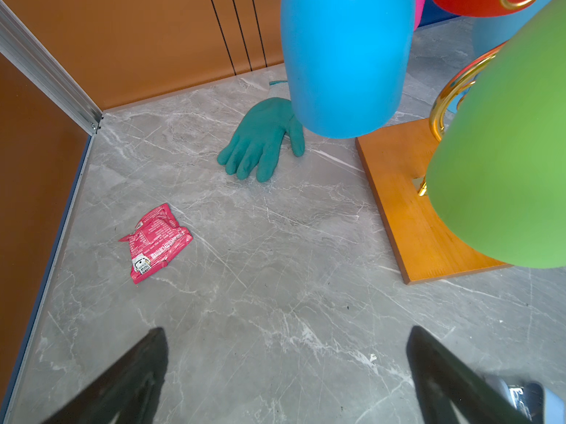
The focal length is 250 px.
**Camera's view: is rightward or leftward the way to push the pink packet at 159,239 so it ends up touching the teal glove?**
rightward

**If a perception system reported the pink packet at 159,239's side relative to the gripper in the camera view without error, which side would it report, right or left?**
left

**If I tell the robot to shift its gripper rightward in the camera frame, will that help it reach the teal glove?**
no

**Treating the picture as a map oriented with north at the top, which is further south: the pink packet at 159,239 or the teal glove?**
the pink packet

